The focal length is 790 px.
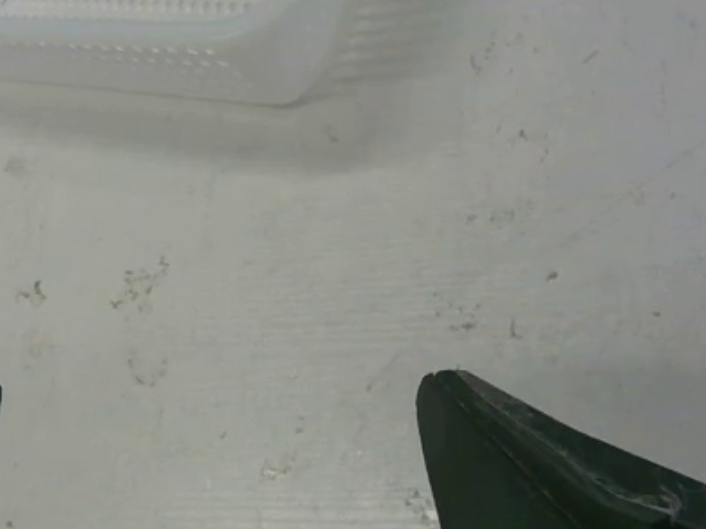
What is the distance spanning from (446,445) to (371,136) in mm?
289

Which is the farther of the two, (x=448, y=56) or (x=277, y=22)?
(x=448, y=56)

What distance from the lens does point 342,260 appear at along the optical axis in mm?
382

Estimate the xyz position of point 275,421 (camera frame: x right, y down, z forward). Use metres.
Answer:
(-0.036, 0.071, 0.355)

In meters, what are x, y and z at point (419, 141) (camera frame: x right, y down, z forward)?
(0.031, -0.060, 0.400)

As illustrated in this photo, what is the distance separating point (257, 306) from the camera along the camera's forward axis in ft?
1.254

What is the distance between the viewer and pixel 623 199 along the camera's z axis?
36.3 cm

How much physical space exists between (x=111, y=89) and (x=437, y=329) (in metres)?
0.257

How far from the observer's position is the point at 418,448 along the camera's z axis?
13.21 inches

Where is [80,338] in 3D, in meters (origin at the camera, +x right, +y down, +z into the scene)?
(-0.145, 0.039, 0.400)

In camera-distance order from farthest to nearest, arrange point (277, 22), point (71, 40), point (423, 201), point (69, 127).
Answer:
point (69, 127) > point (423, 201) > point (71, 40) > point (277, 22)

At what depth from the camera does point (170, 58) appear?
37.9 centimetres

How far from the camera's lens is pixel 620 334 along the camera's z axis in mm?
337

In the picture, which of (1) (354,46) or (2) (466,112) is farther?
(1) (354,46)

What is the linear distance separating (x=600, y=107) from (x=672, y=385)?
13.3cm

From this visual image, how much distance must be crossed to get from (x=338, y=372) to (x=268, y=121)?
15.2cm

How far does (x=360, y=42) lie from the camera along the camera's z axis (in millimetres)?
437

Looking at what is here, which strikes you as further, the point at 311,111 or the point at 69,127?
the point at 69,127

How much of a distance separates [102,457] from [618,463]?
31.5cm

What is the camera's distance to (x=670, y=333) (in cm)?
33.3

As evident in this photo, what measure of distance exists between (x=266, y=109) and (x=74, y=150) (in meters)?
0.124

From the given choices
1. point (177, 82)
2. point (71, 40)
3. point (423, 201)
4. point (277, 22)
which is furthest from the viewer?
point (177, 82)

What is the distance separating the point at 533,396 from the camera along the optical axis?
1.097 ft
